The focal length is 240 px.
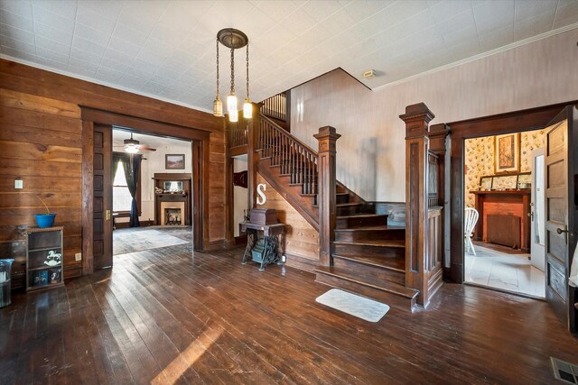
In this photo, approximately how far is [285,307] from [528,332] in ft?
7.47

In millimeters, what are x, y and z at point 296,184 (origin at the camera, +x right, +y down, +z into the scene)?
(133, -141, 4113)

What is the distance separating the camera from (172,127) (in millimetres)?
4711

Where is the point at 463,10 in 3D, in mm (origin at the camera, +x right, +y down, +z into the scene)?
(1770, -1848, 2398)

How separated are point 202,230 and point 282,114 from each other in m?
3.65

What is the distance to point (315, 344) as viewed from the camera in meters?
2.00

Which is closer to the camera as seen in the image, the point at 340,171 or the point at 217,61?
the point at 217,61

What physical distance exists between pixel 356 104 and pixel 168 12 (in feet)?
10.8

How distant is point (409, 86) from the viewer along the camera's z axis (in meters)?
3.78

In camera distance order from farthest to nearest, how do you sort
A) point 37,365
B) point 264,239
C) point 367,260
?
point 264,239
point 367,260
point 37,365

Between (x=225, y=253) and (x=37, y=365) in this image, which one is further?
(x=225, y=253)

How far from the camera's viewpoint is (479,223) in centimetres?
609

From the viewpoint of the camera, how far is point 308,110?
18.1 ft

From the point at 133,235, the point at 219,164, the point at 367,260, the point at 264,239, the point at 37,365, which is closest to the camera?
the point at 37,365

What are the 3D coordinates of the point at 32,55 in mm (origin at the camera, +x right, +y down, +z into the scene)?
(-3407, -1827, 3150)

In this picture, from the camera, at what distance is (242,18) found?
8.29ft

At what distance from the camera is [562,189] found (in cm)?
234

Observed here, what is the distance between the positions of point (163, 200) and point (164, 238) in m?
3.56

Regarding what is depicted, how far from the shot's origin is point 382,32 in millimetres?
2742

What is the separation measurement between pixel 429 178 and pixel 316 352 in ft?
7.99

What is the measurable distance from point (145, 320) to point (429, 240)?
3251mm

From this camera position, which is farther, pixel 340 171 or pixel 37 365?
pixel 340 171

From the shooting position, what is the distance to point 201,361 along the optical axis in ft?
5.94
